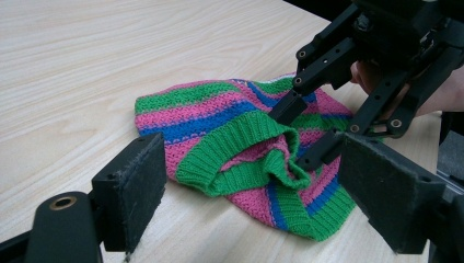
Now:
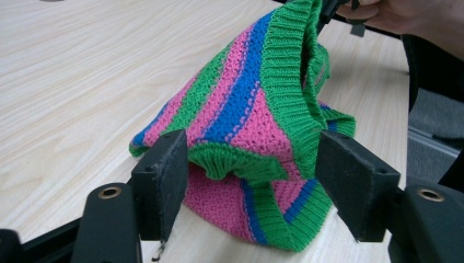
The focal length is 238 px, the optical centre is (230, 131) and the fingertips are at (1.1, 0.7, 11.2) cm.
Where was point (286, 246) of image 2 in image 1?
[306, 232]
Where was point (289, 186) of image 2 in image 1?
[312, 184]
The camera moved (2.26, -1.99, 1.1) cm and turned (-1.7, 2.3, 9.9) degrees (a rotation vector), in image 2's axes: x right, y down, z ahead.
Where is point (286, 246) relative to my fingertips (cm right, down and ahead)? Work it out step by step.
Same point in image 1: (306, 232)
Lens distortion: small
Without the rotation = (306, 232) rotated by (1.7, -2.3, -9.9) degrees = (310, 209)
Shift in y = 209 - 246 = -37 px
Pixels from centre = 209 - 131 = 78 px
Depth = (focal length * move down - pixels from centre * move ahead) / shift = (238 * (-1.99) - 78 * 1.1) / (-37) = (-473.62 - 85.8) / (-37) = -559.42 / (-37) = 15.1 cm
Right of the camera = (x - centre x) * depth / focal length = (286 - 230) * 15.1 / 238 = 3.6 cm
Down from the camera = (y - centre y) * depth / focal length = (246 - 131) * 15.1 / 238 = 7.3 cm
From the fingertips = (right, down, depth) - fingertips = (3.6, 7.3, 15.1) - (1.1, 0.7, 11.2) = (2.5, 6.6, 3.9) cm
Would closing now pinch that exact spot? no
